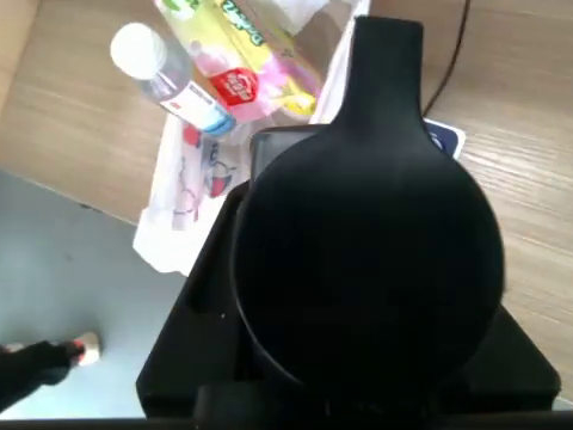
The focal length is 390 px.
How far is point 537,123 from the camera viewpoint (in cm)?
39.4

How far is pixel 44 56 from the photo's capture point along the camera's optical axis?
56.7 cm

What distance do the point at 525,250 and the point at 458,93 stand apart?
0.175 m

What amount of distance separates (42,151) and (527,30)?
63.0cm

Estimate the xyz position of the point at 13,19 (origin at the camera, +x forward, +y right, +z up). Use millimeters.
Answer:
(566, -403, 288)

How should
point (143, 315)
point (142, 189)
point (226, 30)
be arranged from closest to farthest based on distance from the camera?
point (226, 30) → point (142, 189) → point (143, 315)

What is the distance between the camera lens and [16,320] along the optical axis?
141.3 centimetres

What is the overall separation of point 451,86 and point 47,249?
1.430 m

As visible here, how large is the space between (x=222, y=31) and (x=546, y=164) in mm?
339

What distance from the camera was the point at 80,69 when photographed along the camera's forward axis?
54.7 cm

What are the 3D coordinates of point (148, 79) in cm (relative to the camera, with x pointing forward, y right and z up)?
(32.5, -11.6, 11.4)

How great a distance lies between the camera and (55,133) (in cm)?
55.2

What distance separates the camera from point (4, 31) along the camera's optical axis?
559mm

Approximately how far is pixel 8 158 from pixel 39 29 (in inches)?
7.80

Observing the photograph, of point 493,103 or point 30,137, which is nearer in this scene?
point 493,103

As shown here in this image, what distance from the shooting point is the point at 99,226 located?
1313mm

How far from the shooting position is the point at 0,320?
1433 mm

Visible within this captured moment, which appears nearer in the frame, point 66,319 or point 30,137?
point 30,137

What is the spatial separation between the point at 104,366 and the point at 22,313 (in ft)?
1.289

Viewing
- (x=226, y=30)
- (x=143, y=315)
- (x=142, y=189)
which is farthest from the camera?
(x=143, y=315)

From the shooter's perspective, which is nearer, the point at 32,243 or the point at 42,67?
the point at 42,67

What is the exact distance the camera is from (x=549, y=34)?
0.396m

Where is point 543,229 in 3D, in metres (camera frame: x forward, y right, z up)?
(0.386, 0.255, -0.015)
